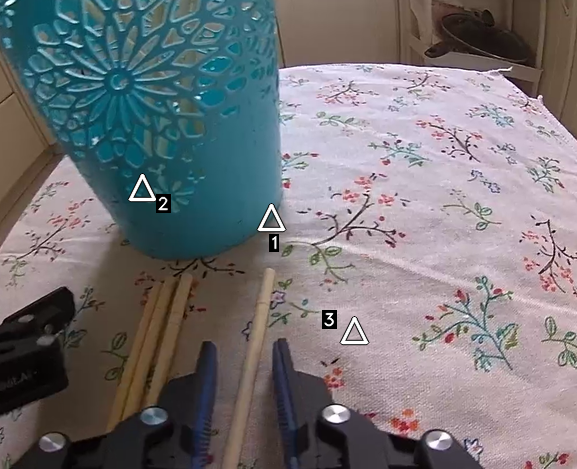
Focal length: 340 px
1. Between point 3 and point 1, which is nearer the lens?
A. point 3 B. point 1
A
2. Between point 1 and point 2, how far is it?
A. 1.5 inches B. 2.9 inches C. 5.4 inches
B
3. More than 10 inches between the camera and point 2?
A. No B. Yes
A
